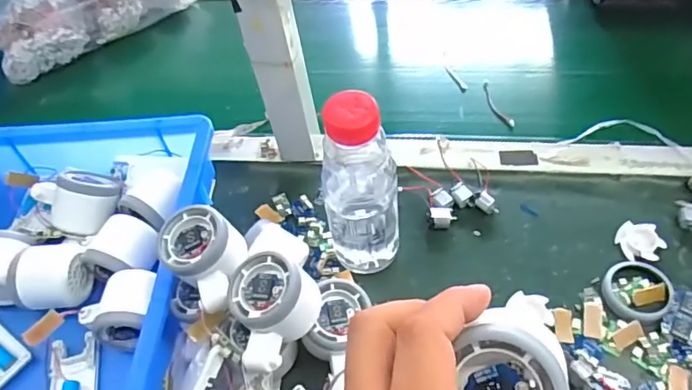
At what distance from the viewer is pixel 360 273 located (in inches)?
20.93

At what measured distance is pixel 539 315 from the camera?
0.476 meters

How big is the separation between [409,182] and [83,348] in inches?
14.03

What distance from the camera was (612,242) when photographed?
1.708ft

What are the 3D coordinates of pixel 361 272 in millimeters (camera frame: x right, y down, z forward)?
(16, 75, 530)

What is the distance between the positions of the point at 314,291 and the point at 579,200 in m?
0.295

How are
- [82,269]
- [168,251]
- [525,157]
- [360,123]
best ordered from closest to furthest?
[360,123], [168,251], [82,269], [525,157]

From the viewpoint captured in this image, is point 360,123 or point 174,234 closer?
point 360,123

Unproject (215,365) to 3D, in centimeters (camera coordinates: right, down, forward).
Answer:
(-10.2, 13.3, 43.1)

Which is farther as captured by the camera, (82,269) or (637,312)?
(82,269)

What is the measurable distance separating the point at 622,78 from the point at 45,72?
0.817m

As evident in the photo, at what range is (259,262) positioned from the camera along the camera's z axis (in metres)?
0.427

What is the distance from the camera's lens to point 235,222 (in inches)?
22.89

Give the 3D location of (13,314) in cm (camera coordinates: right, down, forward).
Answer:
(-32.4, 11.7, 54.4)

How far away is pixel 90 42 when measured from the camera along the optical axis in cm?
79.5

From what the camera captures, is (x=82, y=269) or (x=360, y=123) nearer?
(x=360, y=123)

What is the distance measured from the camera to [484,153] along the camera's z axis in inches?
23.62

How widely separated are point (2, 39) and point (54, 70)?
0.254 ft

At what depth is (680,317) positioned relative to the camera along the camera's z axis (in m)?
0.459

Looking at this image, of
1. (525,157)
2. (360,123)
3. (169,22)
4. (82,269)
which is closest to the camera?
(360,123)

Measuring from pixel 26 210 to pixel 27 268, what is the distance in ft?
0.370

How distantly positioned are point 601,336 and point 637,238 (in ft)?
0.358

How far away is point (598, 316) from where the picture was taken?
476mm
